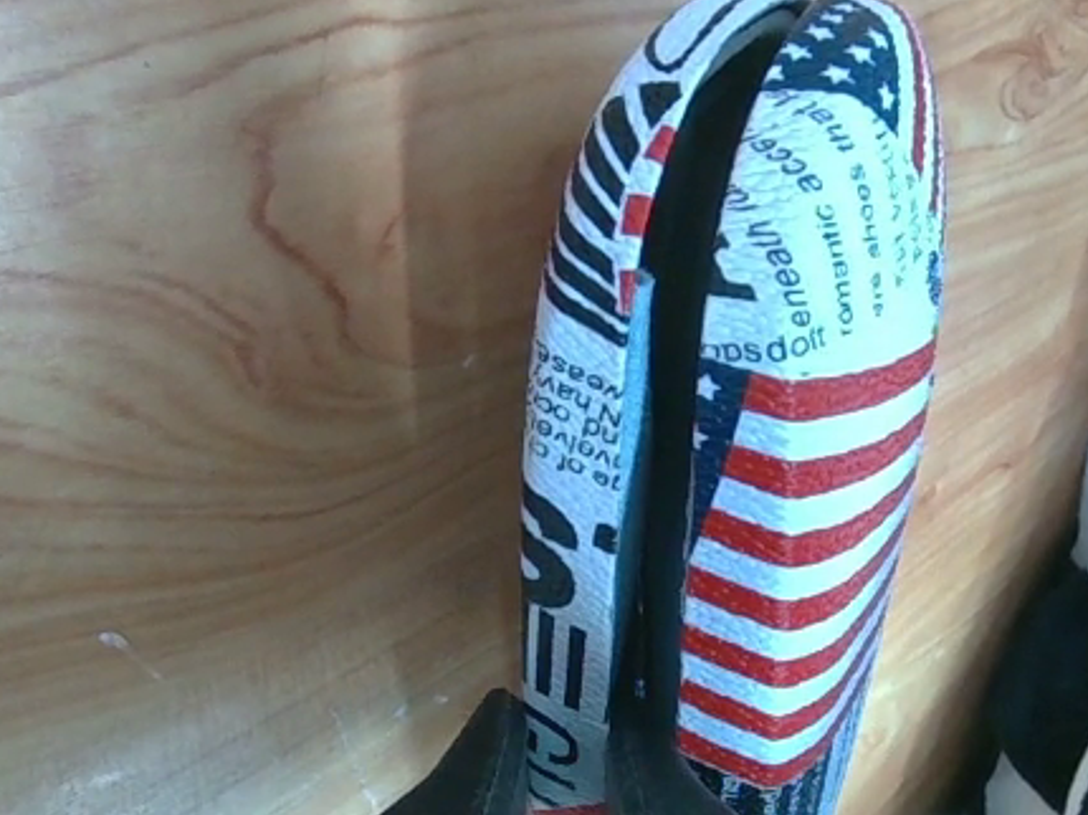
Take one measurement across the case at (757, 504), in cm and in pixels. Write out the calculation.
True size: about 4.2 cm
Edges: (524, 480), (904, 520)
Size in pixels = sqrt((904 - 524)^2 + (520 - 480)^2) = 382 px
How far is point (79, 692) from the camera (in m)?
0.11
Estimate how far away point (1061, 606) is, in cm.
36.8
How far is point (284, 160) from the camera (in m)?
0.10
